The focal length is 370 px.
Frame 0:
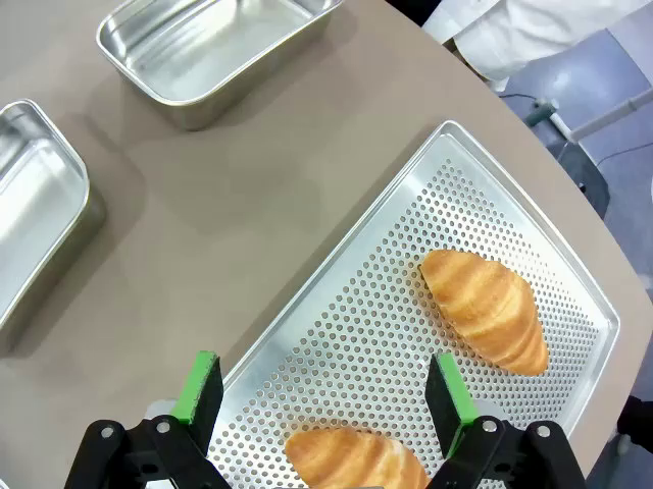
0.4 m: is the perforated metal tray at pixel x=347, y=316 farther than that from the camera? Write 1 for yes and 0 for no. 0
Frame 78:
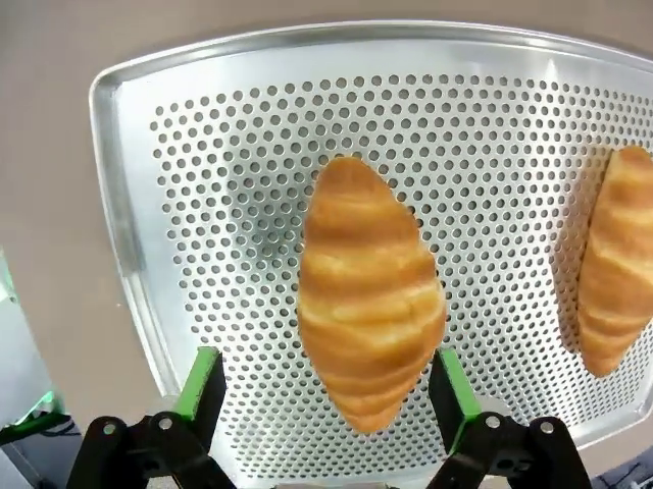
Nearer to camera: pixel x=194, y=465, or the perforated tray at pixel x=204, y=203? pixel x=194, y=465
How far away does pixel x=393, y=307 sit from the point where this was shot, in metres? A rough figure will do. approx. 0.14 m
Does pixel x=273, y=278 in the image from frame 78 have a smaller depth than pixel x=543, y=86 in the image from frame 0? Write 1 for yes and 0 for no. 1
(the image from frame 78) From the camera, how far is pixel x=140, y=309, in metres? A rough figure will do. approx. 0.19 m
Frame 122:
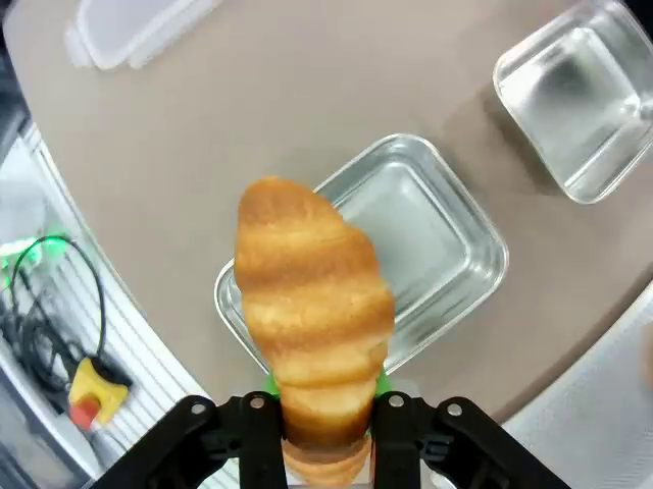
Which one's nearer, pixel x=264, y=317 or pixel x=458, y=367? pixel x=264, y=317
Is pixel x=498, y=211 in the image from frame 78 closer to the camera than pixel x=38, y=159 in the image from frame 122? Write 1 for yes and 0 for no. 1
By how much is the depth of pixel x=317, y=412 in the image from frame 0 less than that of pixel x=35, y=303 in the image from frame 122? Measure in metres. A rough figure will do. 0.21 m
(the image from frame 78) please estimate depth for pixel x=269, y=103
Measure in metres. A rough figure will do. approx. 0.16 m
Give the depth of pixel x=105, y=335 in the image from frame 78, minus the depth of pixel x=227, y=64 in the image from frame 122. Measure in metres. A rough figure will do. -0.08 m
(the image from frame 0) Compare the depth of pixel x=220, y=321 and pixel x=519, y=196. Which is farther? pixel x=519, y=196
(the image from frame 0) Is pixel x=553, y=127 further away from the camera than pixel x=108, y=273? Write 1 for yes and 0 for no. 1
